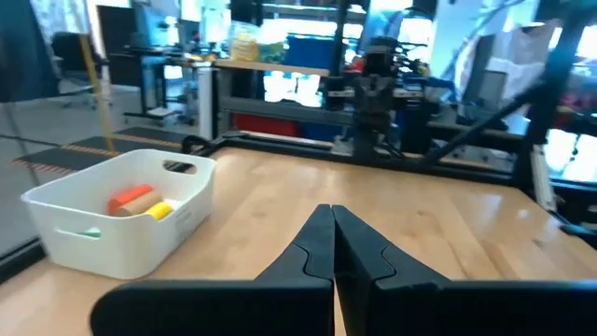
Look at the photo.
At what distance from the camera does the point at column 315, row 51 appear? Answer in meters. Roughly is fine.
2.19
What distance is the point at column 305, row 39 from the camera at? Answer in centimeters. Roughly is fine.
219
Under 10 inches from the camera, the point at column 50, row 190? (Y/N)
N
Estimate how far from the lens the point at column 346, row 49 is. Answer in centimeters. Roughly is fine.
123
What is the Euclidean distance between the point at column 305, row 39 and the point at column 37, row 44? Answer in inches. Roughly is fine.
162
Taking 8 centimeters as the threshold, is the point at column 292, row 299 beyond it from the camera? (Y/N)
N
